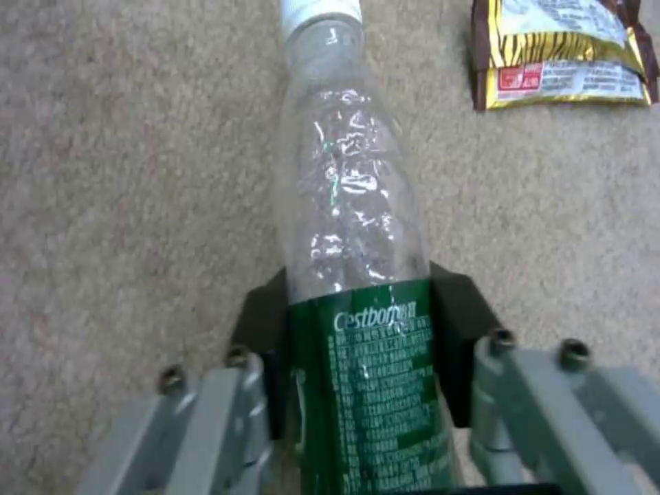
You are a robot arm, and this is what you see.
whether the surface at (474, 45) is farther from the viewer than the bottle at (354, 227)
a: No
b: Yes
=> b
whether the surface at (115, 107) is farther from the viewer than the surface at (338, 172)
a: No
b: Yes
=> b
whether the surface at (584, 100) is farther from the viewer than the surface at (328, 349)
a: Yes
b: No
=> a
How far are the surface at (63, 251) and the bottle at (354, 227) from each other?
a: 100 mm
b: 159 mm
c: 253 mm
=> a
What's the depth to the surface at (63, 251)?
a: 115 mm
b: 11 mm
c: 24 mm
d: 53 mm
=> a
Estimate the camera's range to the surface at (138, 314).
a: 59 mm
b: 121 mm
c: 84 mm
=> b
